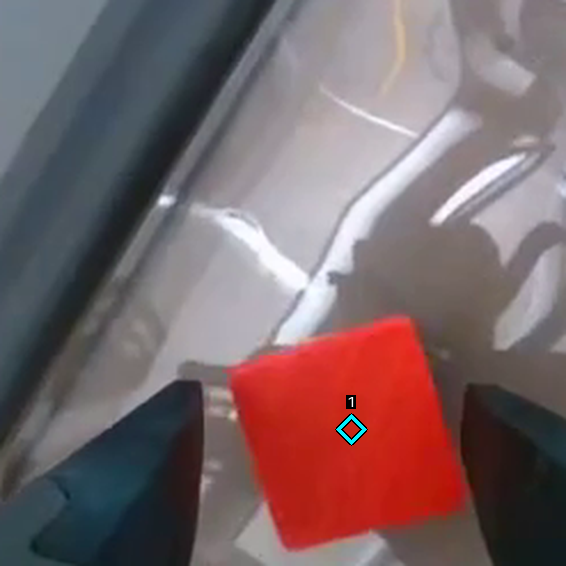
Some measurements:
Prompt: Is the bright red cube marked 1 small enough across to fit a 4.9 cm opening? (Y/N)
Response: Y.

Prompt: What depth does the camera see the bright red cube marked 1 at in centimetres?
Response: Estimated at 10.6 cm.

